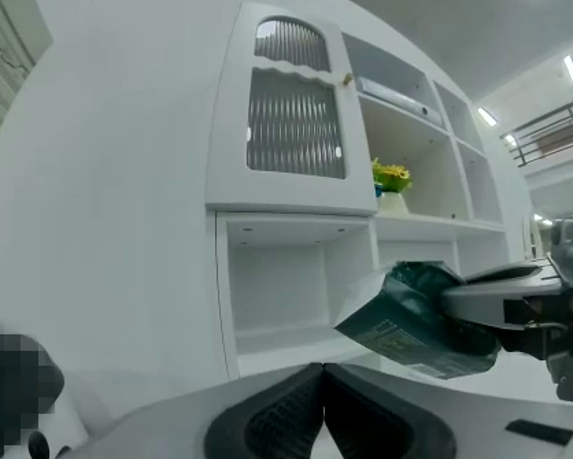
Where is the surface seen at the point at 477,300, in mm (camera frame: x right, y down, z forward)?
(143, 50, 110)

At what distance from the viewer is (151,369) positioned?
433 millimetres

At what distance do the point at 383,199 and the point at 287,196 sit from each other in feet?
0.900

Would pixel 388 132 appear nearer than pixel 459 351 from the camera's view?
No

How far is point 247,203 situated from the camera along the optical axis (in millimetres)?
313

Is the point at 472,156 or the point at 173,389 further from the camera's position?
the point at 472,156

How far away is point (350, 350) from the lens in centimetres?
32.2

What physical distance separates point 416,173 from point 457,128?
1.335 feet

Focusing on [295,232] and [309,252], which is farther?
[309,252]

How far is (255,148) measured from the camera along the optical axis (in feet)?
1.123

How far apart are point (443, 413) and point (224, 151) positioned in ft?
1.211

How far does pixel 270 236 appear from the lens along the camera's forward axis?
43.8cm

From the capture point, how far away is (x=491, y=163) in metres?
0.619

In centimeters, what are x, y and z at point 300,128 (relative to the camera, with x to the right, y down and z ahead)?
(2.3, -19.0, 37.6)

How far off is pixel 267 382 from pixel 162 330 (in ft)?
1.760

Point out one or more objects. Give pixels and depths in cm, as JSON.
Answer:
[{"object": "pack", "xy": [410, 319], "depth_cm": 14.1}]

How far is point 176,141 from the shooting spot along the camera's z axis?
56.9 centimetres

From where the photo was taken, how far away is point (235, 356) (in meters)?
0.268
